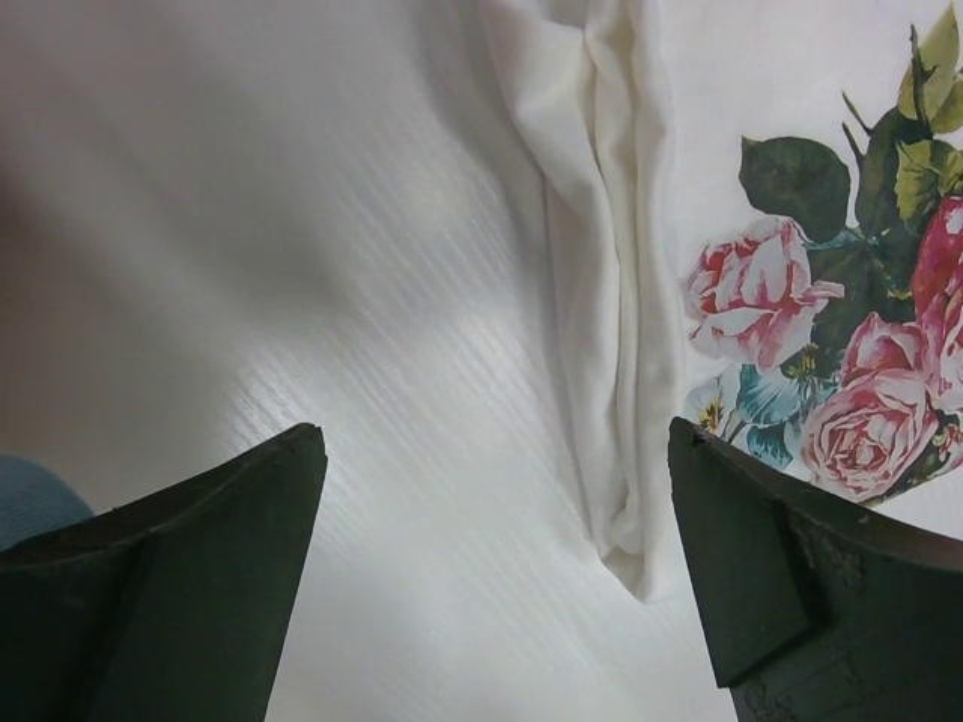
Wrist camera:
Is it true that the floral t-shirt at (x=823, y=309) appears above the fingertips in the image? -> Yes.
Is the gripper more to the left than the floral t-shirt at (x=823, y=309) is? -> yes
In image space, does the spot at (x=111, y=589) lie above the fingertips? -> No.
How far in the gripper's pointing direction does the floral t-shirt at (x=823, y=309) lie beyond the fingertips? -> 8.2 cm more.
